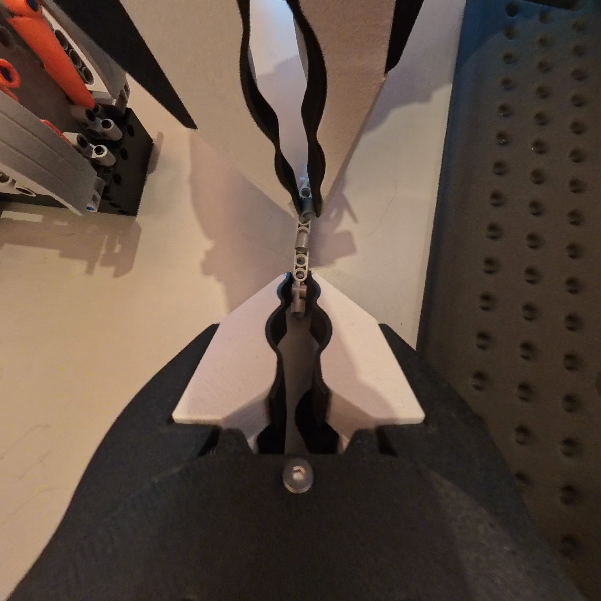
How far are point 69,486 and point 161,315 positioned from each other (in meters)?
0.098

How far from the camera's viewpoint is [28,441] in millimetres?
135

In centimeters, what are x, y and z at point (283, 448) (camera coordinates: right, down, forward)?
(-1.0, 8.2, 14.0)

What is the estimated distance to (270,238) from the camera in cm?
16.2

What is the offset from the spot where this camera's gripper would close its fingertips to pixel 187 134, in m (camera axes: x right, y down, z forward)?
(-0.078, -0.099, 0.022)

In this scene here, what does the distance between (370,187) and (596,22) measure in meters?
0.202

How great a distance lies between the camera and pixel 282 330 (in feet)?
0.349

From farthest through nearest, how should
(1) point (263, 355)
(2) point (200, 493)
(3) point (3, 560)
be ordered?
(3) point (3, 560)
(1) point (263, 355)
(2) point (200, 493)

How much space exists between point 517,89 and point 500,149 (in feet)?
0.162

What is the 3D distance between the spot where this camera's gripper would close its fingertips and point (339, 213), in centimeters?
5.2

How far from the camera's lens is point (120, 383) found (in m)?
0.142

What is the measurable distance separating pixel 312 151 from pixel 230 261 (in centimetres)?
8.2

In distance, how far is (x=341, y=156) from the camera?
9.6cm

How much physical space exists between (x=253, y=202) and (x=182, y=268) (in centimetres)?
6.3

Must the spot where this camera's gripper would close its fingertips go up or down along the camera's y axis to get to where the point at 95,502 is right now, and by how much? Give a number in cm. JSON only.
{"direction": "down", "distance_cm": 5.5}

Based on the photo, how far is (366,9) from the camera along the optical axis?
61 millimetres

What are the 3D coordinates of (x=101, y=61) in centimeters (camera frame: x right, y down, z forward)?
(-9.4, -11.3, 11.9)

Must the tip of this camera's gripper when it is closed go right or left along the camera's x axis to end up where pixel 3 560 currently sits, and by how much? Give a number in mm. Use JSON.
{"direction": "left", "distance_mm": 147}

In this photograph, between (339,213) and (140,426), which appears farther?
(339,213)

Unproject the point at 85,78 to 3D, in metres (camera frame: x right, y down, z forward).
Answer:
(-0.115, -0.119, 0.135)

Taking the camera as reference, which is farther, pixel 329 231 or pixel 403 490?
pixel 329 231

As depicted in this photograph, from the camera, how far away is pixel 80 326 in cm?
14.7

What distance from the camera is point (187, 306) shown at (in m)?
0.152

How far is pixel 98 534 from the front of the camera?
1.66 inches

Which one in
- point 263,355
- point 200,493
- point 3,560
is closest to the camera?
point 200,493

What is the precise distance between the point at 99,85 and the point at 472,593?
0.779ft

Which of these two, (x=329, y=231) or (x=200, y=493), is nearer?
(x=200, y=493)
